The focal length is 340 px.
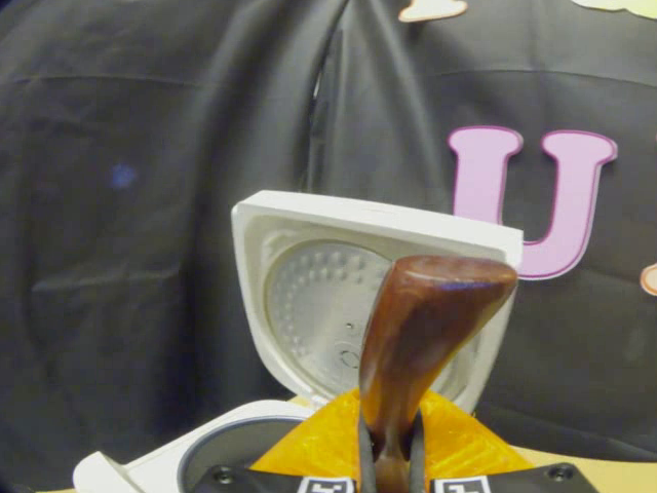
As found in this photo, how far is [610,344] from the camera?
38.2cm

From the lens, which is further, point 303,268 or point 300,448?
point 303,268

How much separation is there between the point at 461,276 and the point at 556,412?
0.65 m

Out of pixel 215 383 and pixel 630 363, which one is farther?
pixel 215 383

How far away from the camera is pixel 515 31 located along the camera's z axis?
1.414 feet

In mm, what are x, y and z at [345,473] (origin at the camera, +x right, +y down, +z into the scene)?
(1, 73, 73)

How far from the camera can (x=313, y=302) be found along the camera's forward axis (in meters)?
0.27

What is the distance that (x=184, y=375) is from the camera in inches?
31.49

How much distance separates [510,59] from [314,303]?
0.59m

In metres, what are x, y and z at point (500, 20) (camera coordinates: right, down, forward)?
(0.308, -0.524, 0.444)

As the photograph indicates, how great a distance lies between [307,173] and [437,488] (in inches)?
28.47

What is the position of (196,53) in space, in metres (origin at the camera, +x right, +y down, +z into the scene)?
(-0.365, -0.543, 0.657)

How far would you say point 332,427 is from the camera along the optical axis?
100mm

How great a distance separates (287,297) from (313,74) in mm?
605

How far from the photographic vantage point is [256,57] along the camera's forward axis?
68.1 centimetres

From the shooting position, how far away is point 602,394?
38.3cm

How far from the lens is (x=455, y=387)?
0.20m

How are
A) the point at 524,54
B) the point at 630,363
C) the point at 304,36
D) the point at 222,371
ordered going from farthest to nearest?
1. the point at 222,371
2. the point at 304,36
3. the point at 524,54
4. the point at 630,363

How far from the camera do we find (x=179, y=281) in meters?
0.78

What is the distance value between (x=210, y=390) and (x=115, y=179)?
0.71 metres

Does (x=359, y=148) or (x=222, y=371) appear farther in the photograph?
(x=222, y=371)

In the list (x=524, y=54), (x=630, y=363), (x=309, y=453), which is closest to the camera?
(x=309, y=453)

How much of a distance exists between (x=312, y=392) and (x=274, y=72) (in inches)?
28.68
